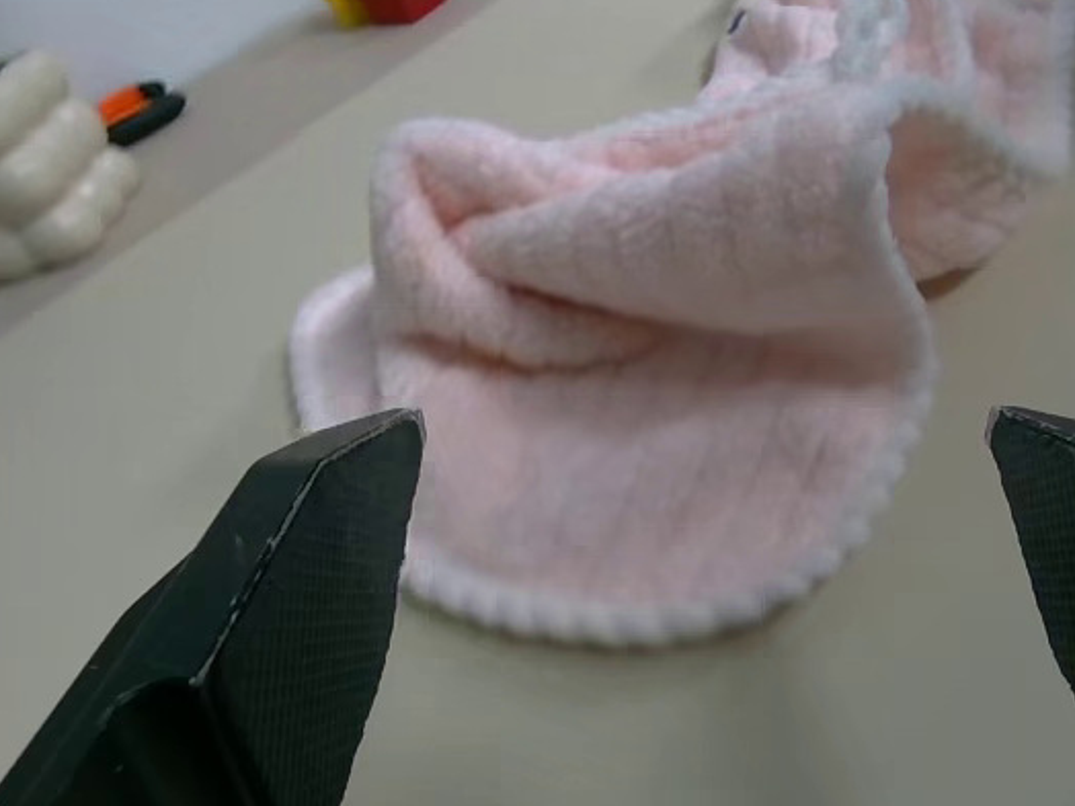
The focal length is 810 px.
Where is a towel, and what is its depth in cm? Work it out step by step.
Position in the image: (673, 343)
Endpoints: (451, 119), (933, 375)
Size in the image = √((933 - 451)² + (375 - 119)²) = 546 px
Real size ≈ 13.2 cm
Distance = focal length × real size / size in the image = 810 × 13.2 / 546 = 19.6 cm
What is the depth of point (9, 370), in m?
0.33
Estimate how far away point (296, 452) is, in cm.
8.0
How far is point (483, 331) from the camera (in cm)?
20.6
